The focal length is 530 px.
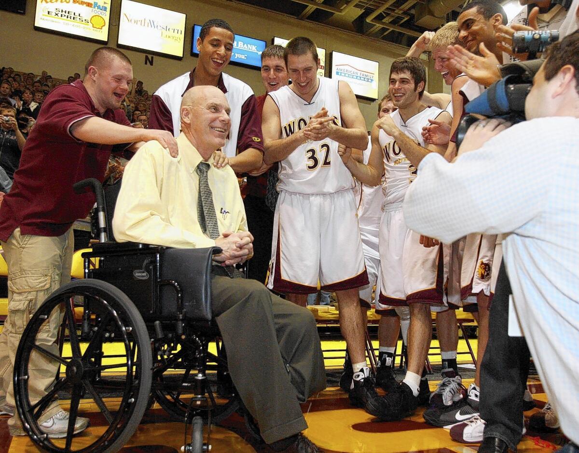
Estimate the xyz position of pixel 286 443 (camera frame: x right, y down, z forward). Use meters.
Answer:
(-0.01, 0.76, 1.84)

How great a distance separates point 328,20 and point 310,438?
13.5m

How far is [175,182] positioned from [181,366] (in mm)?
809

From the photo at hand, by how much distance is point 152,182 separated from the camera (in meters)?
2.23

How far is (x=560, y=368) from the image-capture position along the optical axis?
40.1 inches

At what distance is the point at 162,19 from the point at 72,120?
10.8 metres

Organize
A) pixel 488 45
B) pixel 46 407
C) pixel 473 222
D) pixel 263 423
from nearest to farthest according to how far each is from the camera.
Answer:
pixel 473 222, pixel 263 423, pixel 46 407, pixel 488 45

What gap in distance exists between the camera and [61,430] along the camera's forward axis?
7.38ft

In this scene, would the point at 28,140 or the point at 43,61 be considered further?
the point at 43,61

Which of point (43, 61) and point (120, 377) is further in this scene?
point (43, 61)

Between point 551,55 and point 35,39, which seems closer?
point 551,55

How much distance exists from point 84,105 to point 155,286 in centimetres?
104

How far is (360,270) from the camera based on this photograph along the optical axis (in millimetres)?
3170

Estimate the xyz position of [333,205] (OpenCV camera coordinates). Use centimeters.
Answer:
(27, -13, 325)

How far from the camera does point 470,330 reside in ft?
23.1

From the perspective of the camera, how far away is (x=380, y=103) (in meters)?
4.93

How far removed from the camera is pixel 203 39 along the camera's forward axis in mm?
3504

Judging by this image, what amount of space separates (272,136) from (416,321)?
1.45m

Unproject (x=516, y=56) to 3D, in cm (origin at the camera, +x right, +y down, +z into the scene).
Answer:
(97, -73, 225)

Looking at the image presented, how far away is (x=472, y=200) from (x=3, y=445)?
81.6 inches

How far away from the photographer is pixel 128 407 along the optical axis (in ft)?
6.02

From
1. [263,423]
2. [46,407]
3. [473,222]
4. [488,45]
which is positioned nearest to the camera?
[473,222]

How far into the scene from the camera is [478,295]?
273 centimetres
